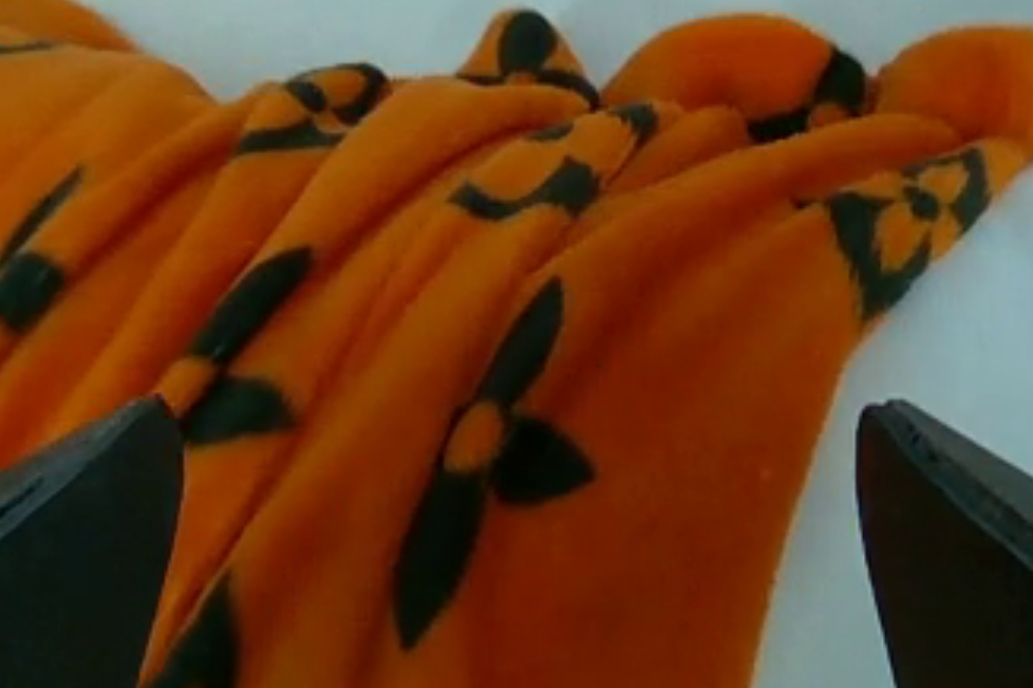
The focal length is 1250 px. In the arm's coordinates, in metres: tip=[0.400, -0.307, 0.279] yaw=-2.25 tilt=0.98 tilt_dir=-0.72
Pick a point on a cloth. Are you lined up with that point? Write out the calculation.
Cloth: at (495, 331)
Spot straight below the gripper: (520, 418)
Gap right in the picture ≈ -0.005 m
Gap up in the picture ≈ 0.014 m
Picture right, in the arm's axes = (cos(yaw), sin(yaw)) = (cos(-2.25), sin(-2.25)) = (-0.628, -0.778)
Picture up, in the arm's axes = (-sin(yaw), cos(yaw)) = (0.778, -0.628)
Move = gap right · picture right + gap up · picture up = -0.005 · (-0.628, -0.778) + 0.014 · (0.778, -0.628) = (0.014, -0.005) m
Goal = tip + move = (0.400, -0.307) + (0.014, -0.005) = (0.414, -0.312) m
Distance to move = √(0.014² + (-0.005)²) = 0.015 m
Lined up (within 0.02 m)? 0.015 < 0.02, so yes
